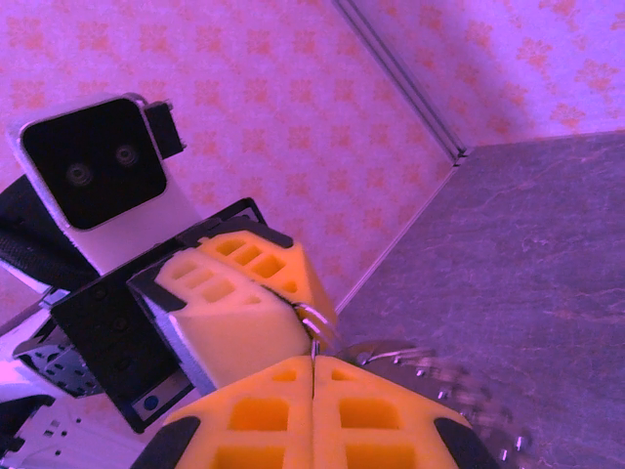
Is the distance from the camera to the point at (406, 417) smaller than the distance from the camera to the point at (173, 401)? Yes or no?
yes
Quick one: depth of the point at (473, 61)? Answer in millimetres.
roughly 681 mm
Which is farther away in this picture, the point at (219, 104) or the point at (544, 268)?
the point at (219, 104)
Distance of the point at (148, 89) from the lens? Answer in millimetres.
roughly 680 mm
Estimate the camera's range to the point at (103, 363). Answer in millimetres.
roughly 147 mm
